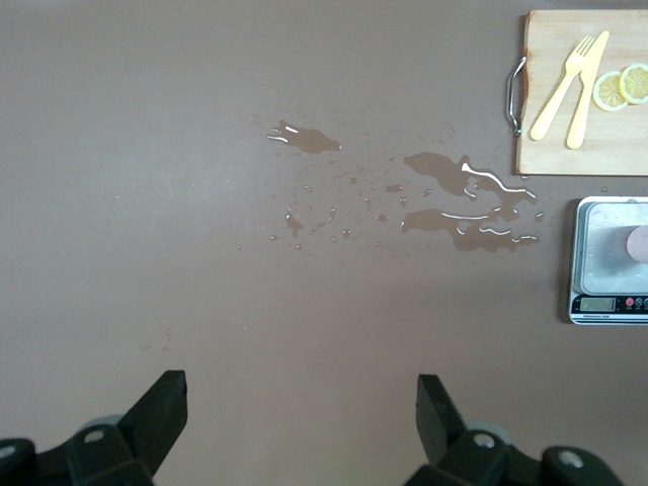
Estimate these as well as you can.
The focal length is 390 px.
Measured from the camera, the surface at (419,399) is 15.2 cm away.
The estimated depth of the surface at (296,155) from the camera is 61.6 cm.
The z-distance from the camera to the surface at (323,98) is 60.6 cm.
